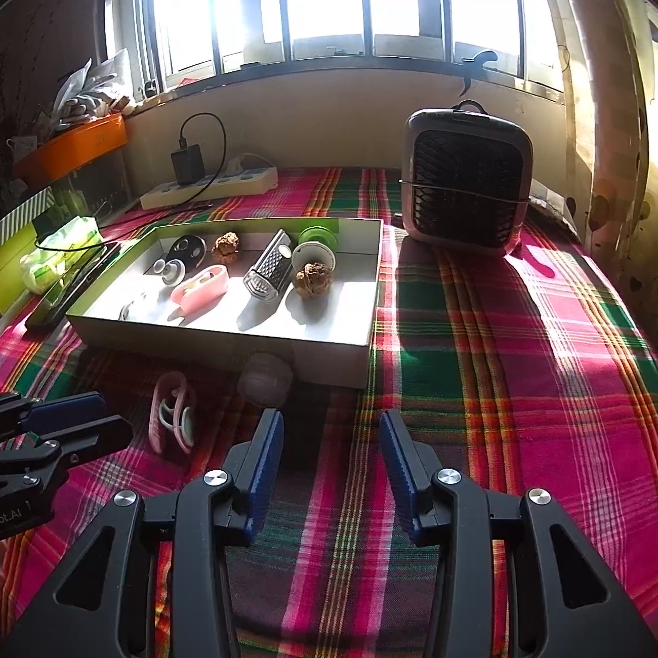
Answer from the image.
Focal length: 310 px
(1) How about the knob, does it exceed 0.01 meters across?
1: Yes
2: No
Solution: 1
(2) Which is nearer in depth, the small heater or the knob?
1: the knob
2: the small heater
Solution: 1
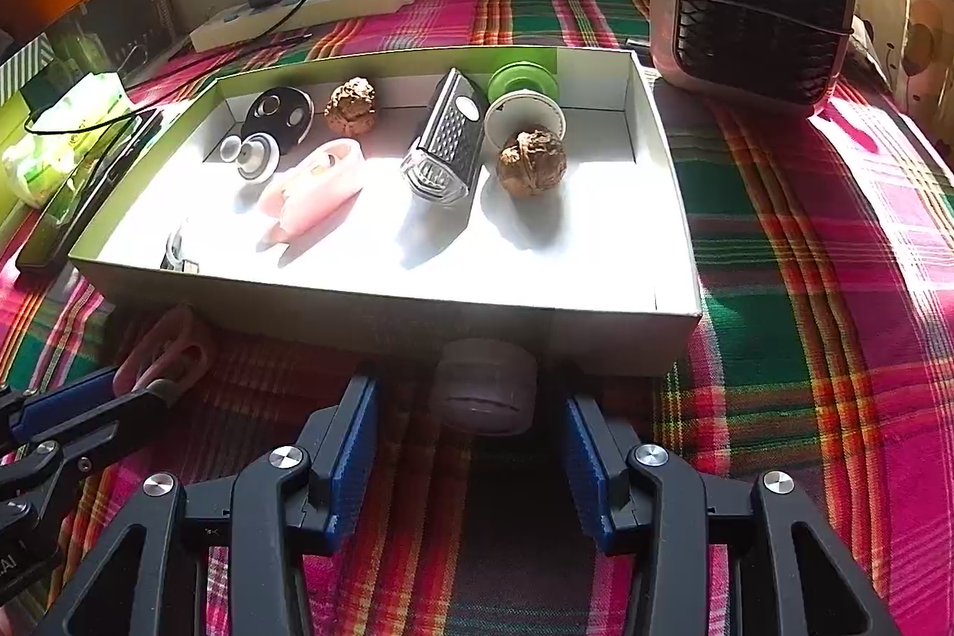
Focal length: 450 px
(3) How about the small round jar, does it exceed 0.01 meters across?
1: Yes
2: No
Solution: 1
(4) Which is nearer in depth, the little metal grater or the walnut?
1: the walnut
2: the little metal grater
Solution: 2
